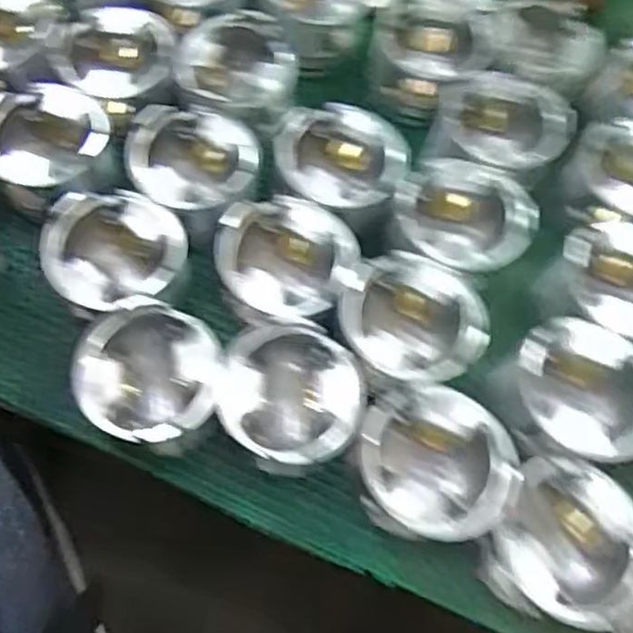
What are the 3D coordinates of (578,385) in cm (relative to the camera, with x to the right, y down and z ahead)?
(23.3, 6.0, 63.7)

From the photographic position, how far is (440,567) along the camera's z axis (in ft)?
2.034

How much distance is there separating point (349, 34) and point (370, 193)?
205 millimetres

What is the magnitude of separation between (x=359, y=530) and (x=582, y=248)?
13.03 inches

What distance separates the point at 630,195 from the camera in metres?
0.671

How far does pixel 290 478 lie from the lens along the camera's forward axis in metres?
0.627

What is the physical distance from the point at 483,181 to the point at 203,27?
0.324 metres

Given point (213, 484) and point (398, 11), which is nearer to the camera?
point (213, 484)

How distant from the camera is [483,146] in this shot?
26.29 inches

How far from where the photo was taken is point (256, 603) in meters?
1.168

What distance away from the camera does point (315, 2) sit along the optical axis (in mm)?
740

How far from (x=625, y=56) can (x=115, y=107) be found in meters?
0.539

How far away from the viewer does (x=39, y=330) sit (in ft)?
2.142

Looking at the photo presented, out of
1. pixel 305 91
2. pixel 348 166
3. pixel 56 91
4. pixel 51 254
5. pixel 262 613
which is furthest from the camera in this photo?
pixel 262 613

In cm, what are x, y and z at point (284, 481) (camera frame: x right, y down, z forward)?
(-2.8, 14.4, 62.7)

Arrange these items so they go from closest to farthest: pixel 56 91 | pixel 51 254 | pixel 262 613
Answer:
pixel 51 254, pixel 56 91, pixel 262 613

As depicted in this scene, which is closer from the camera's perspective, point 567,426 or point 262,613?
point 567,426

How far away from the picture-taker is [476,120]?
71.6 centimetres

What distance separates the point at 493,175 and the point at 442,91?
0.112m

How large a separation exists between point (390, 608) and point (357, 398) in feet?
2.265

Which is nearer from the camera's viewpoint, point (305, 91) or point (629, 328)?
point (629, 328)

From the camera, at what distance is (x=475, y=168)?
25.54 inches

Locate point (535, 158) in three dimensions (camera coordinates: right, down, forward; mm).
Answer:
(211, -153, 666)
